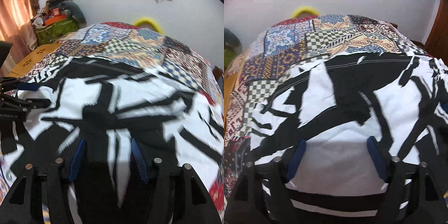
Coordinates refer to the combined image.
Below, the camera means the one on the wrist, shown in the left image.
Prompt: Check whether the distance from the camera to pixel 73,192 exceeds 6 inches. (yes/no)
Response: no

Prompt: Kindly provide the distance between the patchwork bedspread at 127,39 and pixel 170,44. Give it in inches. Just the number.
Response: 7.9

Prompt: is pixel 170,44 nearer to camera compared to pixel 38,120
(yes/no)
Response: no

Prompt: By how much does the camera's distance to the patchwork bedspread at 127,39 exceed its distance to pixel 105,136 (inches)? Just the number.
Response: 11.2

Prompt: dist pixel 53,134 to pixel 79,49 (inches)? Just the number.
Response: 17.7

